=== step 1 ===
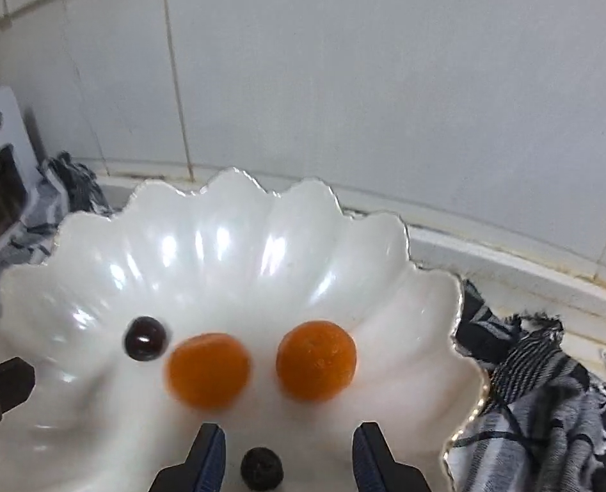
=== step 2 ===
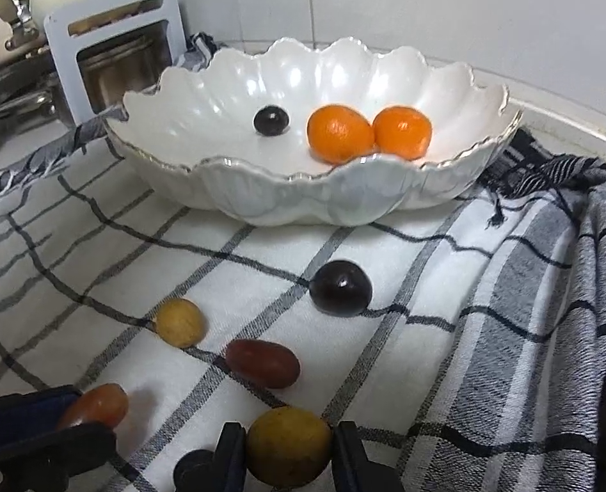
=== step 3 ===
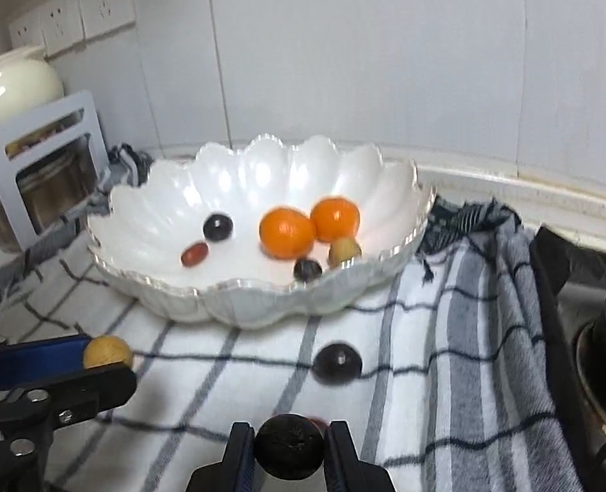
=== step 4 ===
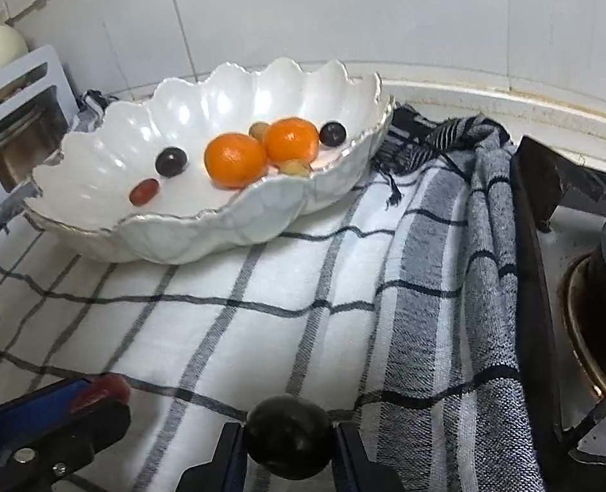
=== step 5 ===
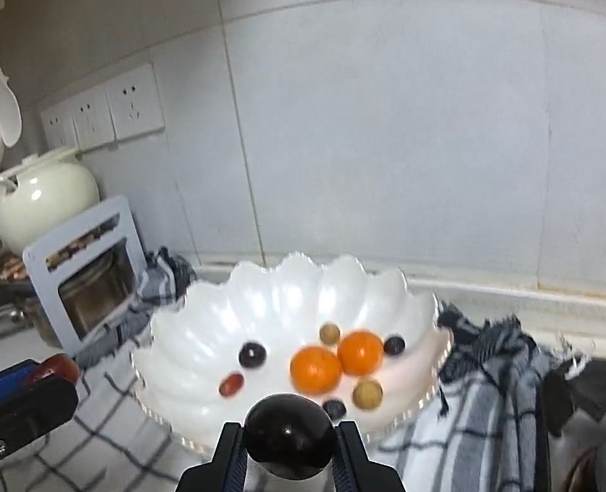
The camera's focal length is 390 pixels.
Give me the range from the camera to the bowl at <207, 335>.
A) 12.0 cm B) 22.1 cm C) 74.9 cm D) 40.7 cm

D) 40.7 cm

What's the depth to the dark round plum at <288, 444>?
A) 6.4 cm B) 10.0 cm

B) 10.0 cm

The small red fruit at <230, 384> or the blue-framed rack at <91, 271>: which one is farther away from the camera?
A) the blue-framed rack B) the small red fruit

A) the blue-framed rack

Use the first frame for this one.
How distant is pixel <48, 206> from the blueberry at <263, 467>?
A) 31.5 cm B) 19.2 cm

A) 31.5 cm

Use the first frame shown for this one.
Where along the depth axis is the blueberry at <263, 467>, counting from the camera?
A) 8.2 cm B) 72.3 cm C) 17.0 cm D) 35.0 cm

C) 17.0 cm

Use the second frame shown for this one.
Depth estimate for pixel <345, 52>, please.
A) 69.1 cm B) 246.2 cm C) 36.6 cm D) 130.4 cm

C) 36.6 cm

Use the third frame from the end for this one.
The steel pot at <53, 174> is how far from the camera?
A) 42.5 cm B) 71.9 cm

A) 42.5 cm

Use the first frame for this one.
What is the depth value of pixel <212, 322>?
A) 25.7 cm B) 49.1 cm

A) 25.7 cm

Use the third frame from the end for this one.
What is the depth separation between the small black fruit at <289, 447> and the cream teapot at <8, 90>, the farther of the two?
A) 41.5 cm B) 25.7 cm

B) 25.7 cm

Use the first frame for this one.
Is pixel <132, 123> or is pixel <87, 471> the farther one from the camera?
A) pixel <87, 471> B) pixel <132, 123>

B) pixel <132, 123>

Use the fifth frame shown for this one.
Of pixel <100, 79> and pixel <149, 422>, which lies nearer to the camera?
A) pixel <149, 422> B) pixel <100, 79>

A) pixel <149, 422>

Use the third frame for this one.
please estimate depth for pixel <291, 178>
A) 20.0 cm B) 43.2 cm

B) 43.2 cm

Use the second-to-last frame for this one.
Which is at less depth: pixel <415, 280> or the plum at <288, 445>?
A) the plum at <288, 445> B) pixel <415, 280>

A) the plum at <288, 445>

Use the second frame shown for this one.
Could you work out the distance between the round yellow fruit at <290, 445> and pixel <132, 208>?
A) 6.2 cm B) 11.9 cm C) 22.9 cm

C) 22.9 cm

